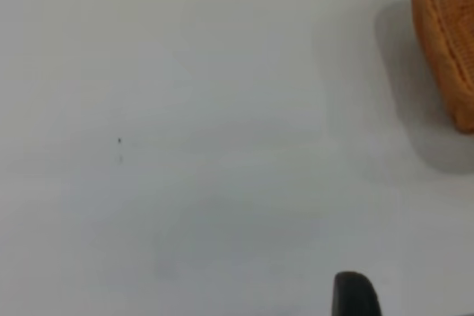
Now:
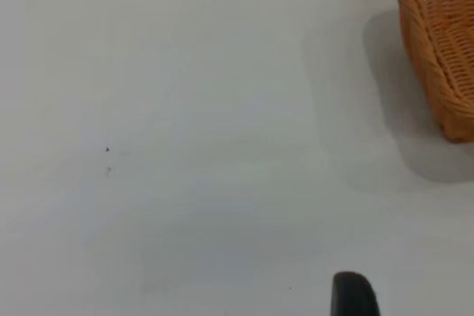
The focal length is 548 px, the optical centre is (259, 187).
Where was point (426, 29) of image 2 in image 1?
[439, 20]
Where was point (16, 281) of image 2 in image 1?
[32, 270]
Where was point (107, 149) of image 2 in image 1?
[120, 140]
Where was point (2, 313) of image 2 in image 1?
[18, 301]
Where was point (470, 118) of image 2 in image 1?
out of view
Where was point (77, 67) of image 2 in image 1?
[90, 59]
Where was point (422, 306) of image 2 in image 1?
[432, 297]
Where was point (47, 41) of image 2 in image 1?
[60, 33]
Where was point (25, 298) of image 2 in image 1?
[41, 286]
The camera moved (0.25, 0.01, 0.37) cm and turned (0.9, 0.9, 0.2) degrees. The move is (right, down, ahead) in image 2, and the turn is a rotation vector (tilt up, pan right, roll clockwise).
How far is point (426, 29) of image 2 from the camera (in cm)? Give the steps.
Match in image 1: (439, 20)
Lens distortion: small
Corrected for the turn = (439, 20) rotated by (-0.9, -0.9, -0.2) degrees = (428, 30)
Disparity in x = 428 - 426 = 2 px, too small to triangulate
Depth by eye ≈ 44.7 cm
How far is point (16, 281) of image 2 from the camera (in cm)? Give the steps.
Match in image 1: (32, 270)
Lens distortion: small
Corrected for the turn = (32, 270) rotated by (-0.9, -0.9, -0.2) degrees = (22, 280)
Disparity in x = 22 - 16 = 6 px, too small to triangulate
Depth by eye ≈ 43.4 cm
